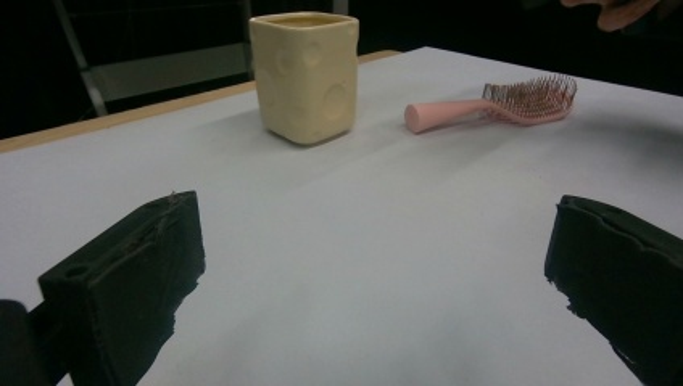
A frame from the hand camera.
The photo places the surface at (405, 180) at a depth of 30 centimetres.
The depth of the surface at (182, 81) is 171 centimetres.
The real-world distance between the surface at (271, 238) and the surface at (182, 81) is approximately 174 centimetres.
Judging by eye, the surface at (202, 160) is 33 centimetres from the camera.
